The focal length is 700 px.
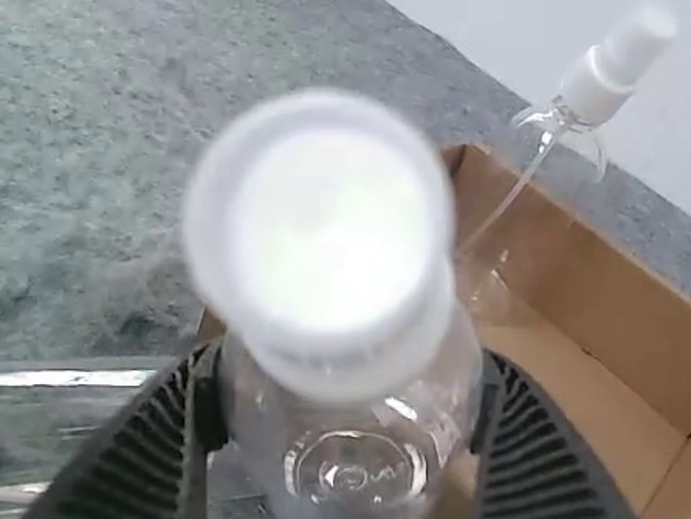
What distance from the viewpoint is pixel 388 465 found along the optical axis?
4.60 inches

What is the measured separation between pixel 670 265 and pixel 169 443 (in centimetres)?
37.6

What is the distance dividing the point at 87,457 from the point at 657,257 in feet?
1.268

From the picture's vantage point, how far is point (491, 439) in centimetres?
10.4

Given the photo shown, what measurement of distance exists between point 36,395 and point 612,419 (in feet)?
0.729

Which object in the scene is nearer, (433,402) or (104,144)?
(433,402)

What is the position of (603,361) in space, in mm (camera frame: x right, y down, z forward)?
(116, 46, 314)

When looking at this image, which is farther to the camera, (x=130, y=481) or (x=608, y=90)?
(x=608, y=90)

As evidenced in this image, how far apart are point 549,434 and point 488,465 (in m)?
0.010

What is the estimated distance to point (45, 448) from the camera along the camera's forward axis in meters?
0.212

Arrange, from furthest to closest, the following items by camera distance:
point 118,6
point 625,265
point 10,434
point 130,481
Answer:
point 118,6, point 625,265, point 10,434, point 130,481

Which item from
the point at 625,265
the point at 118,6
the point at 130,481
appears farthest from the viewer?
the point at 118,6

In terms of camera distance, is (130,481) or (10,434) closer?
(130,481)

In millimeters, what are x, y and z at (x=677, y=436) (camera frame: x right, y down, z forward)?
(142, 75, 302)

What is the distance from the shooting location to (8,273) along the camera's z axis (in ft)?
0.828

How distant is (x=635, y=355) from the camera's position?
0.303 metres

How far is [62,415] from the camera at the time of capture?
0.721 ft

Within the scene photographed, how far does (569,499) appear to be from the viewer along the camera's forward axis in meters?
0.090

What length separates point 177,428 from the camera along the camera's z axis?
10.7cm

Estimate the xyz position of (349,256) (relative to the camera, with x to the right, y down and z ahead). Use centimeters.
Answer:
(0.0, 0.0, 7.3)

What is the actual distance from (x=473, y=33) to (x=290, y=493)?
441 mm

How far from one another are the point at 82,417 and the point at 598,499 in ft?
0.576

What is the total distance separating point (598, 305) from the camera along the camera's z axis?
306 mm
